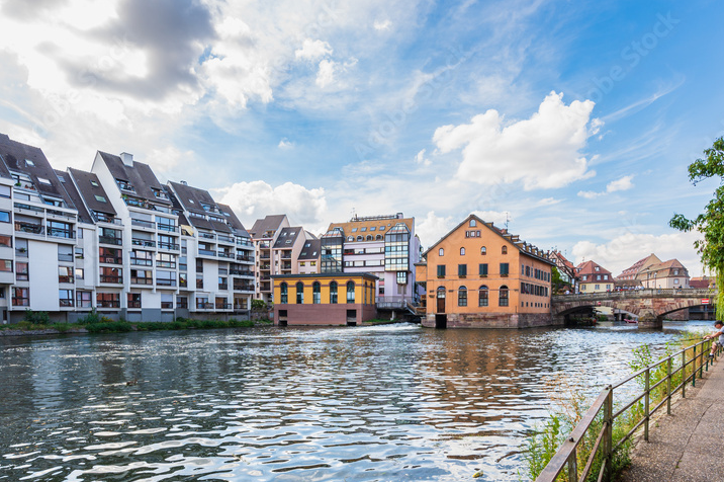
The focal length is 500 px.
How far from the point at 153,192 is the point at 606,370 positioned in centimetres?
5969

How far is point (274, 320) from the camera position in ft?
236

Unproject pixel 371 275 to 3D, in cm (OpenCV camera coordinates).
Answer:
(132, 527, 7363)

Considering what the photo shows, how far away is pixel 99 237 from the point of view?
182 feet

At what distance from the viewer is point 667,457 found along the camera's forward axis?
613 cm

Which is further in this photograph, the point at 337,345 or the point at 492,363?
the point at 337,345

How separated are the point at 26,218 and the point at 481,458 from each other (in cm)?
5396

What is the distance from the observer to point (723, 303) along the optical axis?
103ft

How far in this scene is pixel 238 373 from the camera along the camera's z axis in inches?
747

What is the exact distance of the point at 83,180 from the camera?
59.1 metres

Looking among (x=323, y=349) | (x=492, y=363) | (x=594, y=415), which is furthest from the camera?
(x=323, y=349)

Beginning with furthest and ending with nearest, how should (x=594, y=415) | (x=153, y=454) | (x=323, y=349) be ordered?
(x=323, y=349) > (x=153, y=454) > (x=594, y=415)

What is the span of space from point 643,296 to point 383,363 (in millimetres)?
52636

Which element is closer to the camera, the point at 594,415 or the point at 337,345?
the point at 594,415

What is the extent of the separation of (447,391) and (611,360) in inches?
487

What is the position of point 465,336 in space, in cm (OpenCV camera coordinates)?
(899, 842, 4374)

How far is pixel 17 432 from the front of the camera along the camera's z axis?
9.93 m

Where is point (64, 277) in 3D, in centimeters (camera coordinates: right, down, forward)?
(-3129, 394, 5117)

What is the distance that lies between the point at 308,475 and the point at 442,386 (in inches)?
353

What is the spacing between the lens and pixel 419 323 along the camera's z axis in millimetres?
76468

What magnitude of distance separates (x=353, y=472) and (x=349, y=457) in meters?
0.75

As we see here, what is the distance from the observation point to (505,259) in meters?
61.6

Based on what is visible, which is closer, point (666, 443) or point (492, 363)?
point (666, 443)
